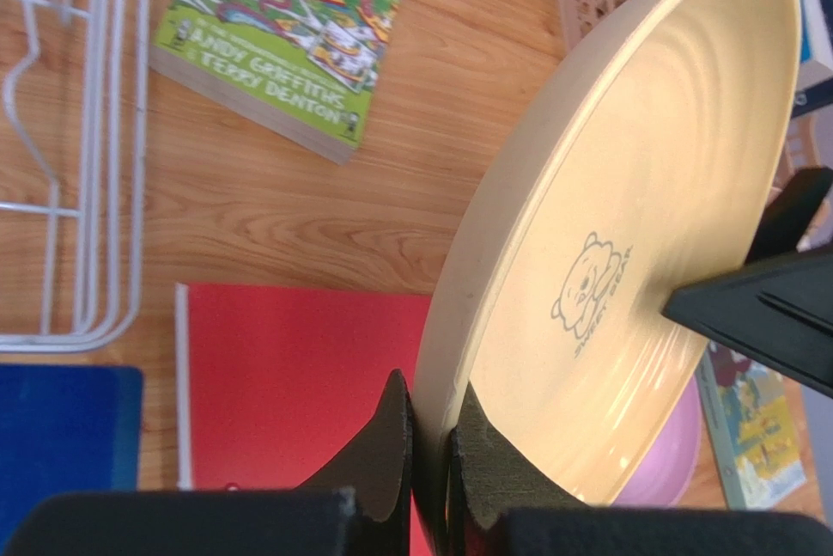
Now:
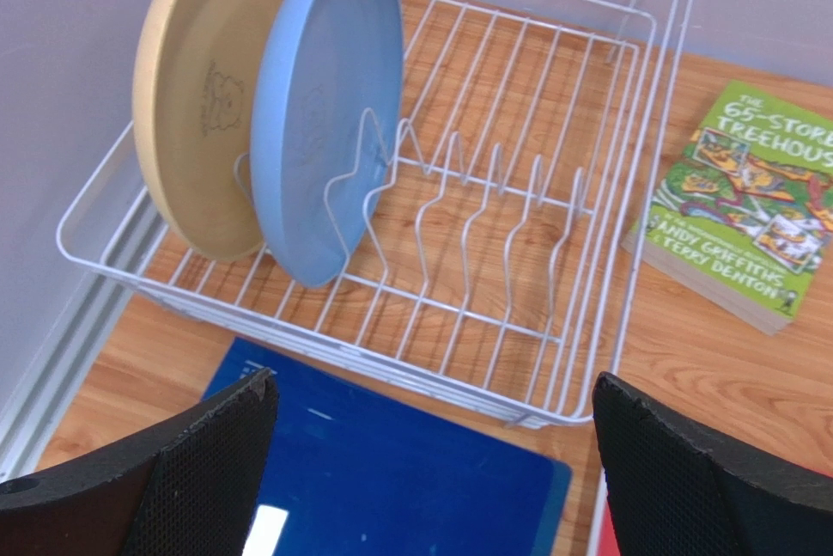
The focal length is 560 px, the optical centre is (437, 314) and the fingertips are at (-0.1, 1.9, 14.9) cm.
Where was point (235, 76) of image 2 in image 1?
out of view
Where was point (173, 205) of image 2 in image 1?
out of view
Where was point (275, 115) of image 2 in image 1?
out of view
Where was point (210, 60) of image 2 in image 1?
out of view
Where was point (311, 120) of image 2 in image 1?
out of view
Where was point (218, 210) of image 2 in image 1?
out of view
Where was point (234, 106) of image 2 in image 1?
out of view
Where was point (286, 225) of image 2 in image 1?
out of view
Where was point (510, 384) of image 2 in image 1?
[19, 284]
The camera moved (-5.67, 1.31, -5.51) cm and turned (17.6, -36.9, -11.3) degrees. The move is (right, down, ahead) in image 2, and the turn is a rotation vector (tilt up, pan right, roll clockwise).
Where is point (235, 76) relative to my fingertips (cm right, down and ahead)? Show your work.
Match in image 1: out of view, so can't triangulate
Estimated depth: about 32.9 cm
Right of the camera: about -12.0 cm
Down from the camera: about -14.2 cm
From the fingertips = (right, down, depth) - fingertips = (-12.0, -14.2, 32.9) - (-0.1, 1.9, 14.9) = (-11.9, -16.1, 18.0) cm
Is that point where the fingertips would close? no
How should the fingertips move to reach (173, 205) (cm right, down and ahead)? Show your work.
Match in image 1: out of view, so can't triangulate
Estimated depth: about 29.3 cm
Right of the camera = (x - centre x) * depth / focal length = (173 - 437) * 29.3 / 560 = -13.8 cm
Down from the camera = (y - centre y) * depth / focal length = (205 - 314) * 29.3 / 560 = -5.7 cm
From the fingertips = (right, down, depth) - fingertips = (-13.8, -5.7, 29.3) - (-0.1, 1.9, 14.9) = (-13.7, -7.6, 14.4) cm
Is that point where the fingertips would close? no
